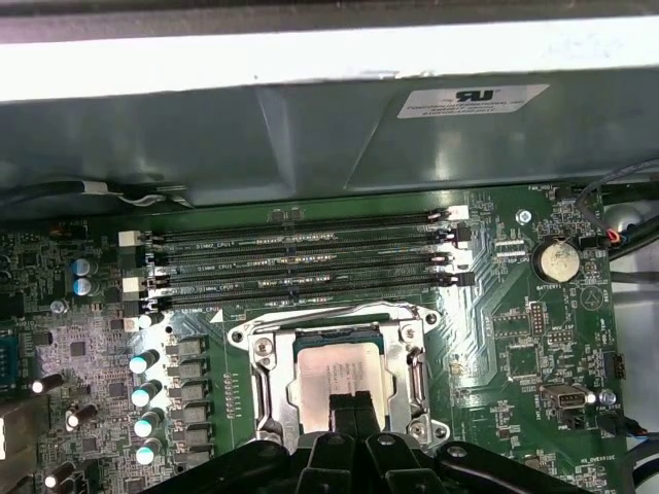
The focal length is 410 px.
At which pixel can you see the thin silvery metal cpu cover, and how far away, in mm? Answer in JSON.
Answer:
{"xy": [414, 363], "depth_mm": 193}

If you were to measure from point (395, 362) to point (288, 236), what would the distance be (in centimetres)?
7.8

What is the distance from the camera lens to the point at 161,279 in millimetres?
187

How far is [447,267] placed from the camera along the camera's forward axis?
0.639ft

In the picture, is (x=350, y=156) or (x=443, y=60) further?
(x=350, y=156)

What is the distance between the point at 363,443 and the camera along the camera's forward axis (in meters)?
0.116

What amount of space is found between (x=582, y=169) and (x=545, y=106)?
0.110 m

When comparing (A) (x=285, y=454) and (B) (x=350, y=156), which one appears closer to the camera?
(A) (x=285, y=454)

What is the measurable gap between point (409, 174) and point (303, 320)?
8.2 cm

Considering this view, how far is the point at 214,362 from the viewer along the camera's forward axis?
19.4 centimetres

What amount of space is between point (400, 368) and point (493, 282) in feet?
0.210

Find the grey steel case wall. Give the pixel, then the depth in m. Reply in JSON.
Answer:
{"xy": [309, 134], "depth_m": 0.108}

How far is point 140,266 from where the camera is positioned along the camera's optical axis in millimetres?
178

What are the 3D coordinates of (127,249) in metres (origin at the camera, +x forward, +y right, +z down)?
(0.177, -0.087, -0.001)

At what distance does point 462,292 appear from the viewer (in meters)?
0.202

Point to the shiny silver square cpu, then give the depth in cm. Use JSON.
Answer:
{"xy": [340, 373], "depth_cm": 18.9}

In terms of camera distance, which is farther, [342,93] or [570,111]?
[570,111]

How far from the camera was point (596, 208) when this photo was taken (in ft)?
0.682

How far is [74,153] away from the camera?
114mm

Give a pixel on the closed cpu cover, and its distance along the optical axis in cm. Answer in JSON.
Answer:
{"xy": [269, 383], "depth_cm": 19.0}

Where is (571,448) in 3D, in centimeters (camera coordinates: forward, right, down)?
(20.3, 12.3, 9.9)
